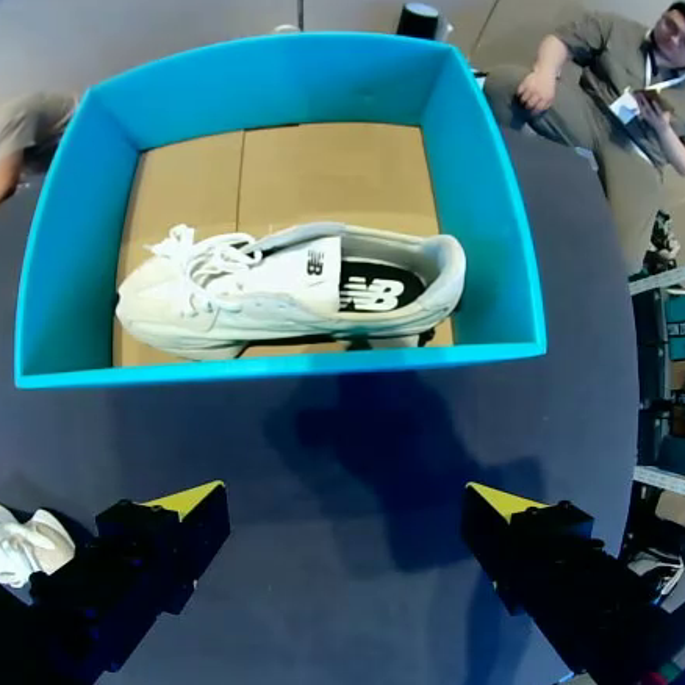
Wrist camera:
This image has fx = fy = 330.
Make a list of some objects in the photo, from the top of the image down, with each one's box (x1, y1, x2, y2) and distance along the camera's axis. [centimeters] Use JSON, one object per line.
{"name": "brown cardboard sheet", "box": [113, 124, 439, 366], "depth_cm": 30.3}
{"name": "white sneaker", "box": [116, 222, 464, 360], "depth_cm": 20.6}

